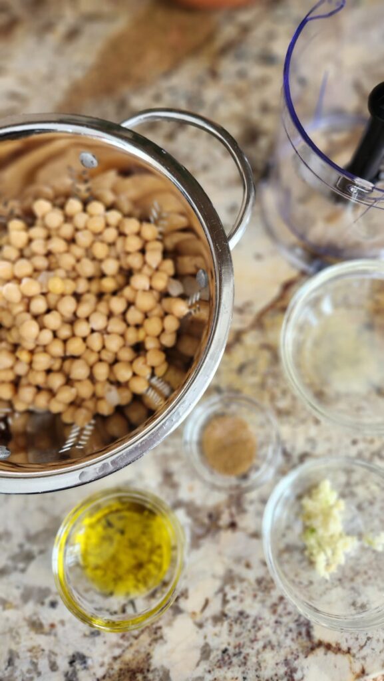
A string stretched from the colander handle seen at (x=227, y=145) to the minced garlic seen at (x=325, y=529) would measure 0.247 m.
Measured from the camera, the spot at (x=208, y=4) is 0.708 m away.
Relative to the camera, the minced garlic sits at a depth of 0.580 m.
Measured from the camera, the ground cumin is 0.606 m away.
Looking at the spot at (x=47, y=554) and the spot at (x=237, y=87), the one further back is the spot at (x=237, y=87).
